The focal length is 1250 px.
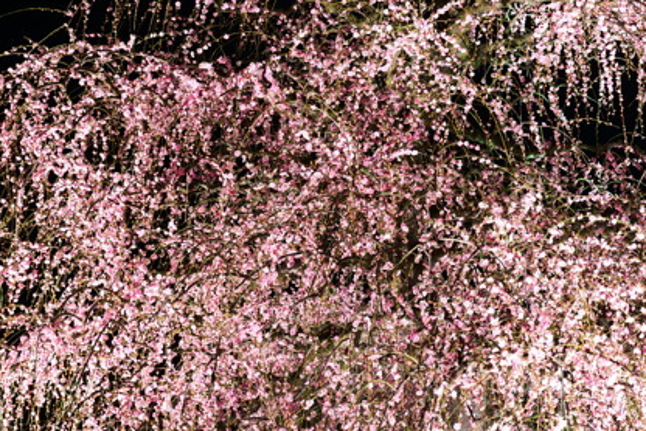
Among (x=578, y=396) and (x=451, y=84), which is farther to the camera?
(x=451, y=84)

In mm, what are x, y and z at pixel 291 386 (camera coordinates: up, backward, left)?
(-971, -7089, 178)

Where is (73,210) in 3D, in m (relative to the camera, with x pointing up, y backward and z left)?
(0.03, -7.96, 1.53)

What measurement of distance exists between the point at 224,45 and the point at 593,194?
107 inches

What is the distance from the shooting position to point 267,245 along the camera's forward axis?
7.44 metres

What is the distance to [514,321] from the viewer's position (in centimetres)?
679

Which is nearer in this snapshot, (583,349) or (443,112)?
(583,349)

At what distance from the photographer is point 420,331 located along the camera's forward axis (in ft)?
23.1

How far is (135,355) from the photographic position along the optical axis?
7.29 metres

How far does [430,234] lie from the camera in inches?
292

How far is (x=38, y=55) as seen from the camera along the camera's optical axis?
26.9ft

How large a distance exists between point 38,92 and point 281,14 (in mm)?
1631

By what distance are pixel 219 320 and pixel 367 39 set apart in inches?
84.1

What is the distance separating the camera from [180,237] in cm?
757

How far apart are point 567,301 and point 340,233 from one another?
57.8 inches

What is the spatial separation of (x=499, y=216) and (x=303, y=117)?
1.59 m

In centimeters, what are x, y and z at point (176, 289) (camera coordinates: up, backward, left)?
(-42, -726, 83)

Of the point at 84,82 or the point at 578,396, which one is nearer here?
the point at 578,396

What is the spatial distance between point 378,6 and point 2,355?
3.32 m

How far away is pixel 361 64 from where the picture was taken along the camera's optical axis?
26.5 feet

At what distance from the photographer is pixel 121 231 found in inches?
306
